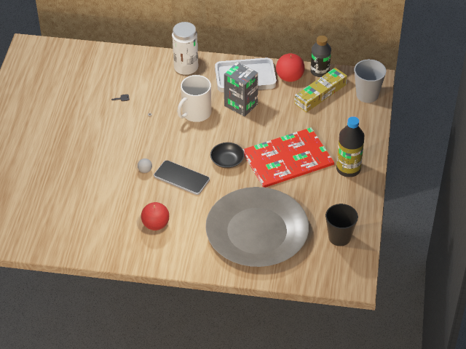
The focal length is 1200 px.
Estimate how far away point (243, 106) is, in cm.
336.7
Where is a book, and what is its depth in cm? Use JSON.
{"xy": [287, 157], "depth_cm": 327.6}
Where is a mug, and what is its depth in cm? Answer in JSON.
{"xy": [195, 99], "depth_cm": 331.6}
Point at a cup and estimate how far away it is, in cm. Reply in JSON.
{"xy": [341, 223], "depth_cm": 310.3}
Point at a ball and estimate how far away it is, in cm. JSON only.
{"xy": [144, 165], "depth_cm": 322.5}
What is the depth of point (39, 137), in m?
3.346
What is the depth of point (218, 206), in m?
3.147
